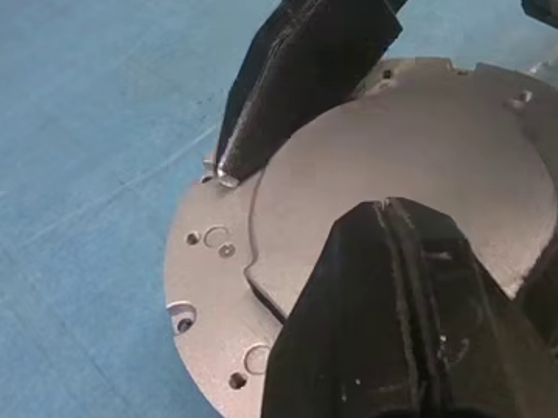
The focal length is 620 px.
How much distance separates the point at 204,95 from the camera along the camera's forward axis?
20.9 cm

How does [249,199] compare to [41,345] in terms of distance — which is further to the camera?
[41,345]

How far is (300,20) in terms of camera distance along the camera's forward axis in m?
0.117

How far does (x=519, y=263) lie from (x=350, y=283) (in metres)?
0.042

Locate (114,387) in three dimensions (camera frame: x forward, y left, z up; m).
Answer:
(0.149, 0.038, -0.042)

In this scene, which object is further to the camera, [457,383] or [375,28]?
[375,28]

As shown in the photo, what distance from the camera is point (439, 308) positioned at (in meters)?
0.066

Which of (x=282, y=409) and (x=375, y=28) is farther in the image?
(x=375, y=28)

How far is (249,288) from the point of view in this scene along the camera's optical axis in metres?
0.114

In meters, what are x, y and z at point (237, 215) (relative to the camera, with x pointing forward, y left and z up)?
(0.123, 0.008, -0.001)

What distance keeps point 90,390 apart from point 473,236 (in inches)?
3.86

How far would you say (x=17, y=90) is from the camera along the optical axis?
0.777 ft

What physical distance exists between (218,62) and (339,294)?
164 mm

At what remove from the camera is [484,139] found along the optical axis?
0.114 m

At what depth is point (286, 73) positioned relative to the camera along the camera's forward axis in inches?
4.71

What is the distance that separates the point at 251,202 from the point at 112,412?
0.062 m

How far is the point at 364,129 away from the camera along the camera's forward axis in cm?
12.3

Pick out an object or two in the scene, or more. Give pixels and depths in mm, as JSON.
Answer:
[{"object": "motor housing", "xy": [207, 289], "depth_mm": 116}]
